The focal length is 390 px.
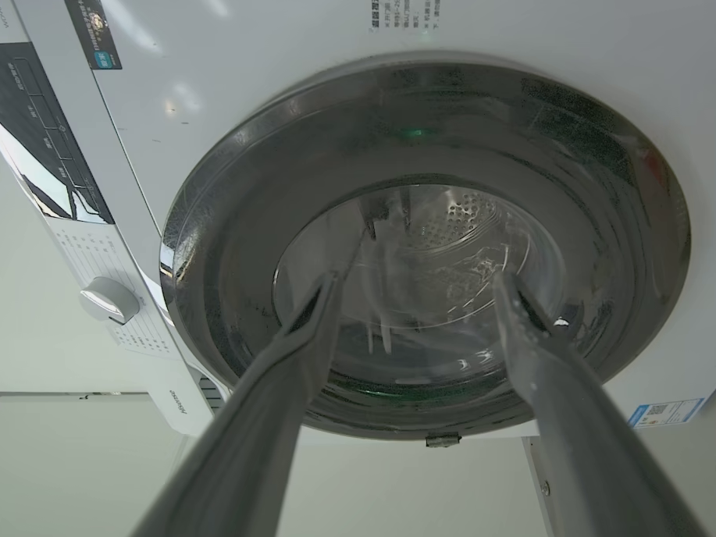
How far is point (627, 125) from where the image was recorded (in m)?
0.267

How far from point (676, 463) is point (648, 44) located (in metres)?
0.738

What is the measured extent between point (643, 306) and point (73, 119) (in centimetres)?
55.0

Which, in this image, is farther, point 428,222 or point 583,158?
point 428,222

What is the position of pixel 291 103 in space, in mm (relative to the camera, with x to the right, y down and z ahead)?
(-45, -113, 268)

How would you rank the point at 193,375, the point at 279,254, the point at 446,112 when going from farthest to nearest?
1. the point at 193,375
2. the point at 279,254
3. the point at 446,112

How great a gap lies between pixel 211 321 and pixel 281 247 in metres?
0.113

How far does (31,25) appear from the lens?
29.5 cm

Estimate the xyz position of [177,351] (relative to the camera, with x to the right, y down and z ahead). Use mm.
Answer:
(-222, 103, 511)

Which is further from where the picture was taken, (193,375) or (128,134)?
(193,375)

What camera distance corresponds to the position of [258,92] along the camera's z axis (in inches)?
11.84

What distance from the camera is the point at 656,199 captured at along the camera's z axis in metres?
0.290

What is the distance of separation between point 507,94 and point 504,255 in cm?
21.1

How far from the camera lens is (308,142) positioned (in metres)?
0.277

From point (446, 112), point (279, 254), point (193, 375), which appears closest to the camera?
point (446, 112)

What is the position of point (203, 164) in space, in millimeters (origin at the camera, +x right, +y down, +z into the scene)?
(-114, -78, 300)

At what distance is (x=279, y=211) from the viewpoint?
32.2cm

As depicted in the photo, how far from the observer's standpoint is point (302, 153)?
28.4 cm

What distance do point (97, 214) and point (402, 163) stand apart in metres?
0.311

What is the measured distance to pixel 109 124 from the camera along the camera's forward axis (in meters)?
0.339

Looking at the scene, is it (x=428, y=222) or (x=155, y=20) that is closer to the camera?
(x=155, y=20)

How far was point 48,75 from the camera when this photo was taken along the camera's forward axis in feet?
1.054

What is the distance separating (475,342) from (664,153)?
0.303 metres
